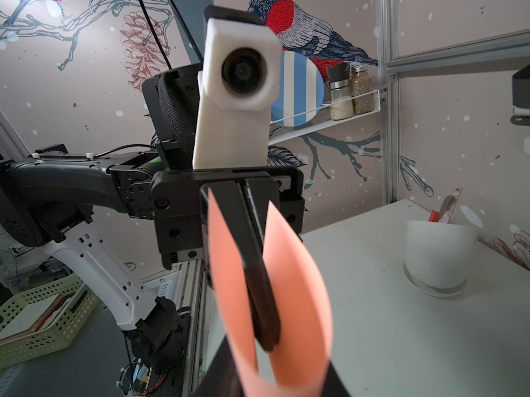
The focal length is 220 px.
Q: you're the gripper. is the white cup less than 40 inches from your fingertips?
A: Yes
